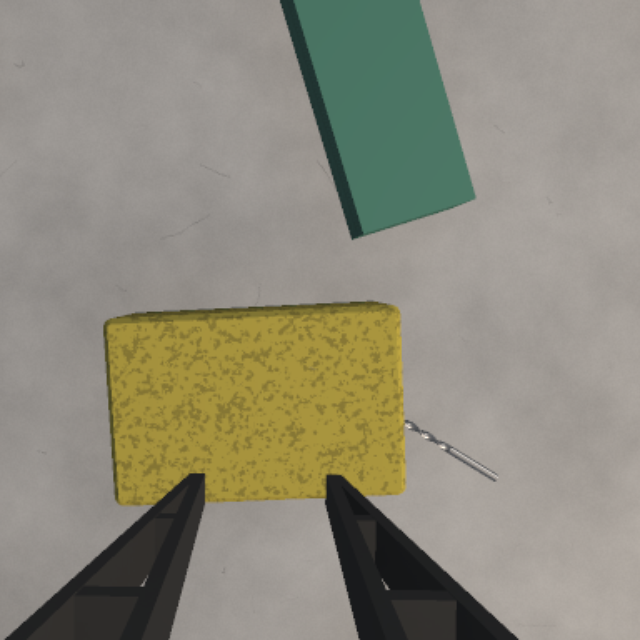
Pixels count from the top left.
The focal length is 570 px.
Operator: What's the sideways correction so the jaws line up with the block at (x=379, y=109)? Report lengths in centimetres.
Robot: 4.1 centimetres right, roughly.
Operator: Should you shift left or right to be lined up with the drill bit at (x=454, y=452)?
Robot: I'd say right.
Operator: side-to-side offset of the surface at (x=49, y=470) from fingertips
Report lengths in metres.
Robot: Just about 0.094 metres left.
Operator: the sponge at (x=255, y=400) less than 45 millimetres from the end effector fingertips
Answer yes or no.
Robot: No
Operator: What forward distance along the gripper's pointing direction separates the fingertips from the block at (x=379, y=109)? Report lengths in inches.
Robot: I'd say 2.9 inches.
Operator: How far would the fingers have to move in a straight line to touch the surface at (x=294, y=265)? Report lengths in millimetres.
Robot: Looks like 122 millimetres.
